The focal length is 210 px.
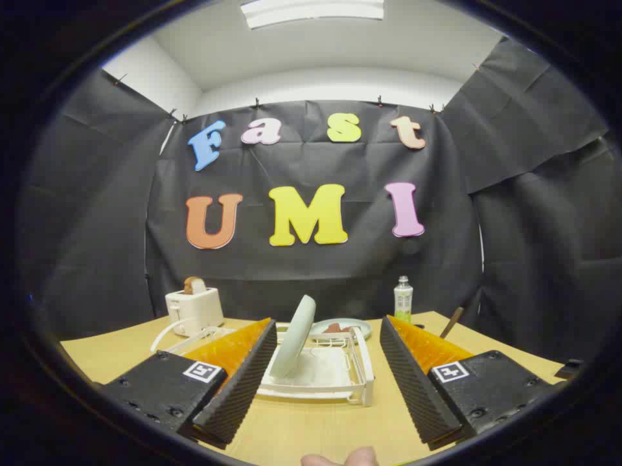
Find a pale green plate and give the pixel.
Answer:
(296, 336)

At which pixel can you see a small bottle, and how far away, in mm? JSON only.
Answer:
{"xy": [403, 299], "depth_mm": 568}

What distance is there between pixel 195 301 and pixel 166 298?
0.342ft

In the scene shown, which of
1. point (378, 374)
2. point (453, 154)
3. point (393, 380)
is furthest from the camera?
point (453, 154)

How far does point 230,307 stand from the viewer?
869mm

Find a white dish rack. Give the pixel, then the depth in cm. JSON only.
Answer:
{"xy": [325, 369], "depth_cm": 35.1}

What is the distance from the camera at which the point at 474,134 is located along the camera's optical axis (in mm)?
762

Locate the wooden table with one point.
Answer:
(312, 427)

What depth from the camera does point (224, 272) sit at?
0.899m

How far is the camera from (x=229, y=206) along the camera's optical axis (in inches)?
37.54

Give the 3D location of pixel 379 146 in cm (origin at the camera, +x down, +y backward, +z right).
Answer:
(-55.0, -101.1, 36.3)

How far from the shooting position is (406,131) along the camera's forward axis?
1023 mm

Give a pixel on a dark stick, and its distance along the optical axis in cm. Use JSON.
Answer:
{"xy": [451, 321], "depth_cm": 27.0}

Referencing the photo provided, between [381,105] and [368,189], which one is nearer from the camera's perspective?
[368,189]

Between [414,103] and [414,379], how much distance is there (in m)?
1.726

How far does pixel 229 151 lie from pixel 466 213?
1.330 metres

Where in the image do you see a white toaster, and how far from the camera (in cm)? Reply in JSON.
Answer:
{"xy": [194, 309], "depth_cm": 51.6}

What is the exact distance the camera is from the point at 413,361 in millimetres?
72

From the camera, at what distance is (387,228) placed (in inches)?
36.11

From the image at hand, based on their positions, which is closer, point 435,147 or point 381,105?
point 435,147

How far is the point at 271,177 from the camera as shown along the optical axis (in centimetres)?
98.4

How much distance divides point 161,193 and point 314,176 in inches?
34.05

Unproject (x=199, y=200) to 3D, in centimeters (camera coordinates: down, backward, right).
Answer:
(-18.8, -94.7, -57.5)
